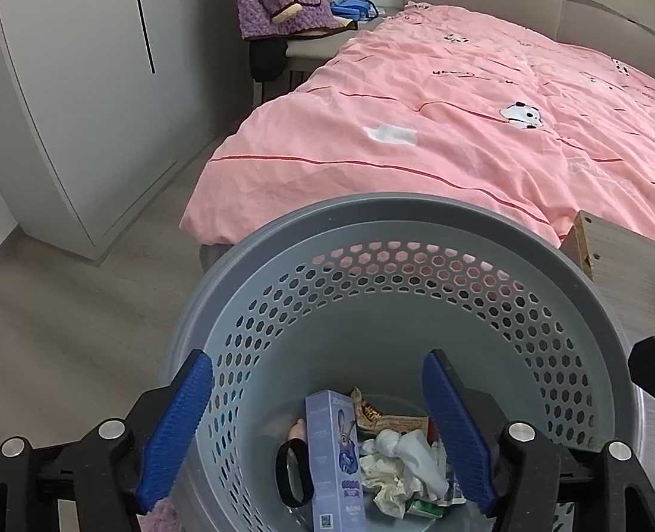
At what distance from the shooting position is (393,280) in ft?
0.945

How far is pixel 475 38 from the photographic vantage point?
1.071 meters

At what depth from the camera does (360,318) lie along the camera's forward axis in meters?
0.309

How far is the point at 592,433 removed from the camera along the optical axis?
0.521 ft

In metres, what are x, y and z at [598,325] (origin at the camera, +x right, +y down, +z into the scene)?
(0.168, 0.036, 0.179)

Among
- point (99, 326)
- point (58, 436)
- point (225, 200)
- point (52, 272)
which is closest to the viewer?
point (225, 200)

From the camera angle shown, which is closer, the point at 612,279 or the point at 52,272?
the point at 612,279

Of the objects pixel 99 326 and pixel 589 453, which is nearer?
pixel 589 453

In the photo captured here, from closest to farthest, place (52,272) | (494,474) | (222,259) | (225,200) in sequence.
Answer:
1. (494,474)
2. (222,259)
3. (225,200)
4. (52,272)

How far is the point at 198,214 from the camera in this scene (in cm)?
52.7

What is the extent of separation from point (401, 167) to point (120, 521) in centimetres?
43.8

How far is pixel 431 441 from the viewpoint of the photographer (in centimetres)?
33.8

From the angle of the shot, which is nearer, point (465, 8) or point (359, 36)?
point (359, 36)

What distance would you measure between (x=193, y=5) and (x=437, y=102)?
3.763ft

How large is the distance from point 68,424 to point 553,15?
8.930ft

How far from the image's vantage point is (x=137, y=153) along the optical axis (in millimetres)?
1125

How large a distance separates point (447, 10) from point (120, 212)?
5.650 ft

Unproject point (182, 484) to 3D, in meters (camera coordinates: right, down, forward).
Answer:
(-0.057, 0.087, 0.118)

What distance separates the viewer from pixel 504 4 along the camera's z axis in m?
1.449

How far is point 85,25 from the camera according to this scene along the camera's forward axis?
70.5cm

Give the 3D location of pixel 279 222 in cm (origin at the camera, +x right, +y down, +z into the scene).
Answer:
(-2.9, -2.6, 22.0)

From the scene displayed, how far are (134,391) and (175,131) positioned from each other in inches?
38.93

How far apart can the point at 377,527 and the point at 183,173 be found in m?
1.433
